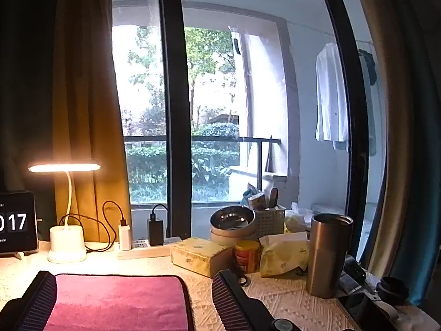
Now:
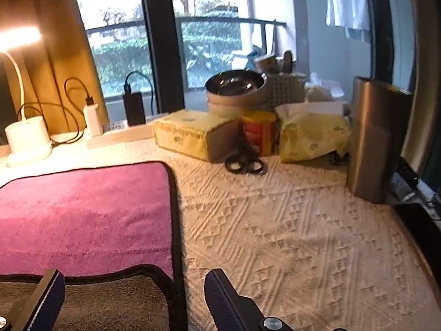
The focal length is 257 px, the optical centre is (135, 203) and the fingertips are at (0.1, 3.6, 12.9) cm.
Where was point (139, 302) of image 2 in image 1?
out of view
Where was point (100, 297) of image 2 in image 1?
out of view
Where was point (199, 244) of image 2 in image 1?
[205, 328]
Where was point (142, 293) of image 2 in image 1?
out of view
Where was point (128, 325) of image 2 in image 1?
out of view
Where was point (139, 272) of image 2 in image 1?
out of view
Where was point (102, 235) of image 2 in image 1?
[143, 321]
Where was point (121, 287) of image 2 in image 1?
out of view
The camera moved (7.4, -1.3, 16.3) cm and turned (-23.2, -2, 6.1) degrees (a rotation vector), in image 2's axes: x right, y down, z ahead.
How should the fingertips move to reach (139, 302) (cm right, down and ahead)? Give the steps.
In image 1: out of view, so can't triangulate
Depth by eye ≈ 18.4 cm
Right of the camera ≈ 0.3 cm
Down from the camera ≈ 7.4 cm
From the fingertips = (right, down, depth) − fingertips = (0.3, 7.4, 18.4) − (0.1, 3.6, 12.9) = (0.2, 3.8, 5.5) cm
Between the fingers? no
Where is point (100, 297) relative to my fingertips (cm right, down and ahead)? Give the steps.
In image 1: out of view, so can't triangulate
Depth by eye ≈ 19.8 cm
Right of the camera ≈ -2.8 cm
Down from the camera ≈ 7.6 cm
From the fingertips = (right, down, depth) − fingertips = (-2.8, 7.6, 19.8) − (0.1, 3.6, 12.9) = (-2.9, 4.0, 6.9) cm
Between the fingers? no
